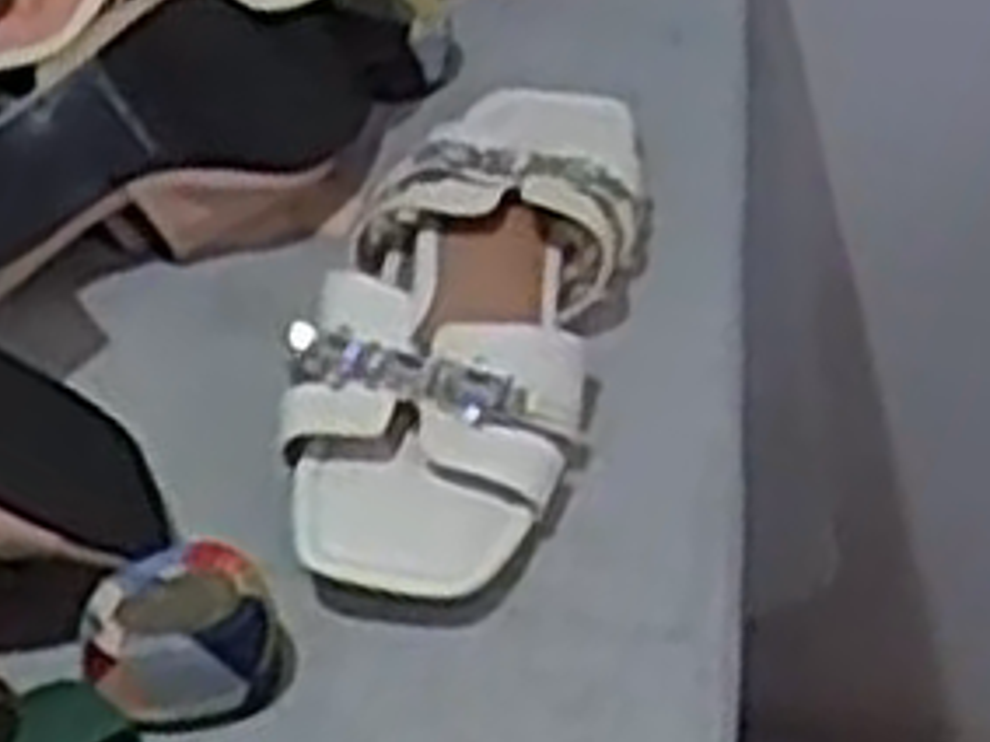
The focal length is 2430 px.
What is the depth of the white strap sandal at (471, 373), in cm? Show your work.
Opposite edges: (528, 88), (369, 597)
Real size ≈ 19.8 cm
Size in the image = √((528 - 369)² + (597 - 88)²) = 533 px
Distance = focal length · real size / size in the image = 2430 · 19.8 / 533 = 90.3 cm
